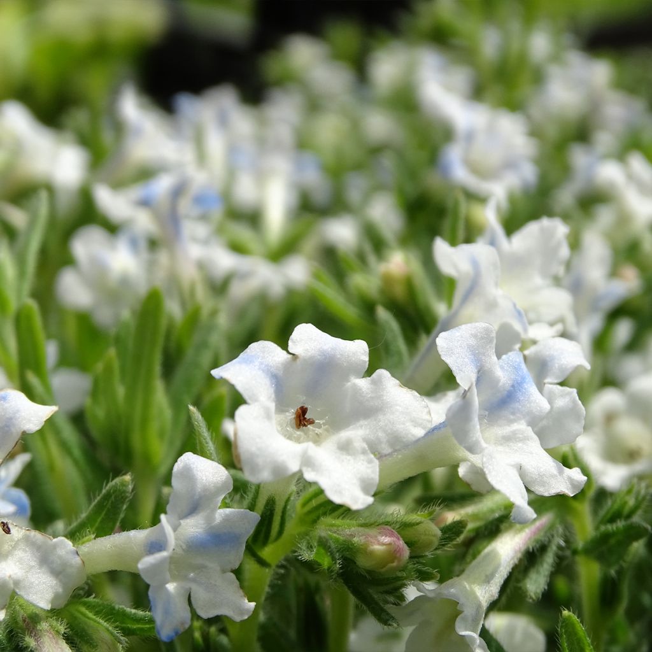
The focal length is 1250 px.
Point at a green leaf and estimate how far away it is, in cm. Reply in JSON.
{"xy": [145, 381], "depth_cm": 10.6}
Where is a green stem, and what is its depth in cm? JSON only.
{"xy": [589, 577], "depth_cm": 10.0}
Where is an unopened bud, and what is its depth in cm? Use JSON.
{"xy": [381, 550], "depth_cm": 8.3}
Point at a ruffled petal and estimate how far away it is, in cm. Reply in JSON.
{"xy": [265, 444], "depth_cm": 7.8}
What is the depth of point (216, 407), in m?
0.103
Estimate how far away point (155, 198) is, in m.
0.126
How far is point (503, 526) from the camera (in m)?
0.093
